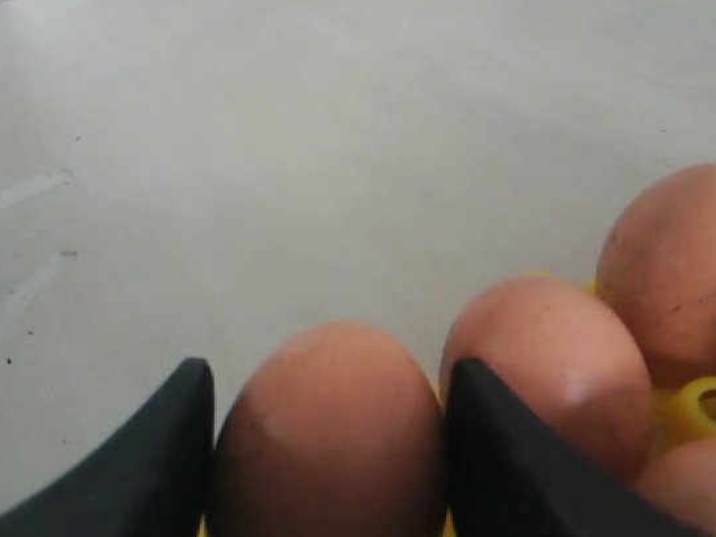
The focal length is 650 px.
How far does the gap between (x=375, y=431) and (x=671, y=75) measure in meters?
0.298

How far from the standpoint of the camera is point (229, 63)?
430 millimetres

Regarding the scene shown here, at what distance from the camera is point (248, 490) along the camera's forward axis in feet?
0.318

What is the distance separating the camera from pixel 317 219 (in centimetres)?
28.5

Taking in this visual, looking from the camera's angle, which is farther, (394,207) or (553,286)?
(394,207)

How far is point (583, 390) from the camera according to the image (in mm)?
112

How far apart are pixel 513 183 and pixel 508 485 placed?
20.8 cm

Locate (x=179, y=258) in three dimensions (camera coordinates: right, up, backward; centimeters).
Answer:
(-7.7, 0.4, -27.9)

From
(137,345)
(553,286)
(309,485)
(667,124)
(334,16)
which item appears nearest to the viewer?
(309,485)

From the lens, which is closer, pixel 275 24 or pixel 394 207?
pixel 394 207

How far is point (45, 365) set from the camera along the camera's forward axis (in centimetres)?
24.5

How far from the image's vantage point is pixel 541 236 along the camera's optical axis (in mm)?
253

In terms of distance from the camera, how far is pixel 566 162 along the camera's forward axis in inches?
11.24

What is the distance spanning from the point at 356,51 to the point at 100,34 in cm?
23.8

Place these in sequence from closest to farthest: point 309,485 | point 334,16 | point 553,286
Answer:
point 309,485 → point 553,286 → point 334,16

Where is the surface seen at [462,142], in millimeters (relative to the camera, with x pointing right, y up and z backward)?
(50, 61, -311)

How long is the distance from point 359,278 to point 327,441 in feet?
0.515

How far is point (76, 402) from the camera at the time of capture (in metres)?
0.228

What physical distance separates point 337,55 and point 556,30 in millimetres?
133

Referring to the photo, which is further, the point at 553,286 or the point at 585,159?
the point at 585,159

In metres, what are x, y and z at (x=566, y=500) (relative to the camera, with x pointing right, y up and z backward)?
(0.024, -0.026, -0.077)

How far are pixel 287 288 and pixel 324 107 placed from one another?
14.6 cm

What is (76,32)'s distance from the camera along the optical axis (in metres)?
0.530
